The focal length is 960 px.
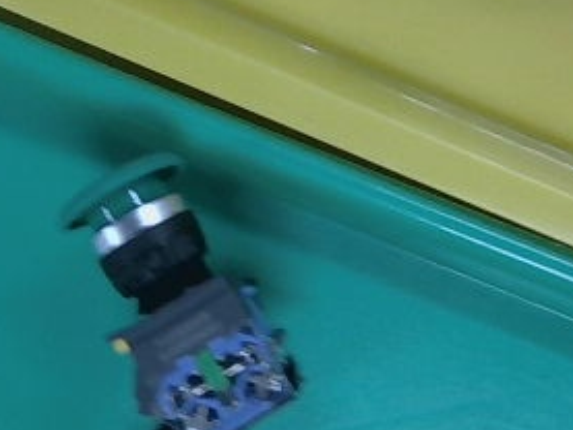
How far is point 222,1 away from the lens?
0.300 m

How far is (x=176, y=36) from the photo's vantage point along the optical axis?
0.276 meters

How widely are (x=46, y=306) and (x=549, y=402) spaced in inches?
6.41

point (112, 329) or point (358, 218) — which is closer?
point (358, 218)

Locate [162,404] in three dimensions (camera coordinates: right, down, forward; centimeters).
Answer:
(-3.4, 5.2, 26.7)

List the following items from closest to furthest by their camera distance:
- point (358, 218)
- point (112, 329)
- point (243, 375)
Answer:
point (243, 375) → point (358, 218) → point (112, 329)

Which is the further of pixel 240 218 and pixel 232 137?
pixel 240 218

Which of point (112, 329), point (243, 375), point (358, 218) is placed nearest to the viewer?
point (243, 375)

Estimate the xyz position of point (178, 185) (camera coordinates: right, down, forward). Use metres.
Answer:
(-0.034, -0.009, 0.305)

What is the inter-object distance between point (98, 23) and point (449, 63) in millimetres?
106

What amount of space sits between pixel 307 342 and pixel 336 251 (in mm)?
31

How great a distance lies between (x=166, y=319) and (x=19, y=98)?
9.3 cm

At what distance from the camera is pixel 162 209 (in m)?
0.266

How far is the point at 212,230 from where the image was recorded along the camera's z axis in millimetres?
306

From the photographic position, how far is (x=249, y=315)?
0.263 m

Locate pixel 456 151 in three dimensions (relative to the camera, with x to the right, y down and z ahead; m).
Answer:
(0.048, -0.018, 0.271)

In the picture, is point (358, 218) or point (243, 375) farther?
point (358, 218)

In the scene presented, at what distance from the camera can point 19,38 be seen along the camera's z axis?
0.921ft

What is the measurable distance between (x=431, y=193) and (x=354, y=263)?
1.49 inches

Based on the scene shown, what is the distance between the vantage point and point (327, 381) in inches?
12.11

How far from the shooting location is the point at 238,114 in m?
0.284

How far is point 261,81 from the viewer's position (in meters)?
0.276

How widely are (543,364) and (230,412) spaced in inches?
4.01
